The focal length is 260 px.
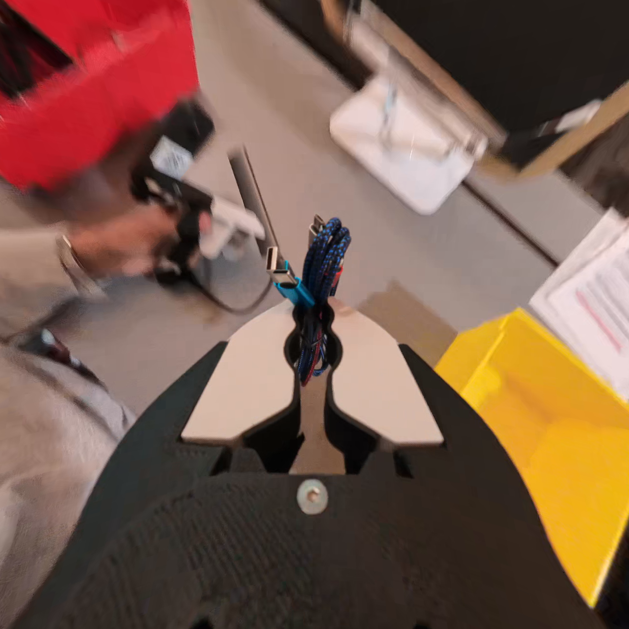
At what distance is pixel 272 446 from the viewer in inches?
2.82

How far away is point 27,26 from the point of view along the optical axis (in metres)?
0.311

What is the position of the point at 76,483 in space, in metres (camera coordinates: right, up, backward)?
(-0.240, -0.170, -0.266)

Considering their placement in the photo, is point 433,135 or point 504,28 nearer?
point 504,28

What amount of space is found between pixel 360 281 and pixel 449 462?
33.8 centimetres

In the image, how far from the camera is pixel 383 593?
4.0cm

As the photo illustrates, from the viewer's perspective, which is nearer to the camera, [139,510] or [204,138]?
[139,510]

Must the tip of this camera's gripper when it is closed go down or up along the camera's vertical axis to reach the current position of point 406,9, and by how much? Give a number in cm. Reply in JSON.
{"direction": "up", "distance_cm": 30.1}

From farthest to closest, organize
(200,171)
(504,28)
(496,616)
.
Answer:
(200,171) → (504,28) → (496,616)

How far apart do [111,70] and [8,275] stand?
0.248 metres

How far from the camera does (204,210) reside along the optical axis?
26.8cm

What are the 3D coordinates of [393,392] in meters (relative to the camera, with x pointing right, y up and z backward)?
(0.023, -0.023, -0.077)

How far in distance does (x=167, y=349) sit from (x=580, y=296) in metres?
0.641

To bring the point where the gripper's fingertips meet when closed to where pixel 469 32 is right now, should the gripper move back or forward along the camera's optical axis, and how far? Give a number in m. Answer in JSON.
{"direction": "forward", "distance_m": 0.106}

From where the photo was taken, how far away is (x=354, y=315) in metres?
0.113

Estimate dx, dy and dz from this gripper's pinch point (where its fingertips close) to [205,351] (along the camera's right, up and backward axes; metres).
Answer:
(-0.137, -0.054, -0.188)

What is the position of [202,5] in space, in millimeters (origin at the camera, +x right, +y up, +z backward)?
(-188, 520, -443)

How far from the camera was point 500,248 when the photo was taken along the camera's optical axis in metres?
0.437

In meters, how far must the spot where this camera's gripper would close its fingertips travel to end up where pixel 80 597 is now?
0.122

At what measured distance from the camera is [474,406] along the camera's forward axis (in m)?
0.375

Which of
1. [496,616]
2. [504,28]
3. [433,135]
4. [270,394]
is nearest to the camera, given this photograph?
[496,616]

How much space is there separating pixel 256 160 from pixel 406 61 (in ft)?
0.732

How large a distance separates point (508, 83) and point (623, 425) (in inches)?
15.75

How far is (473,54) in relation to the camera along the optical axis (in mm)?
257

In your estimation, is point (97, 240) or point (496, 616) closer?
point (496, 616)

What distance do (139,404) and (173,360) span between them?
61 mm

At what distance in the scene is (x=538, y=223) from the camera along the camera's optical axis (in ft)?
1.509
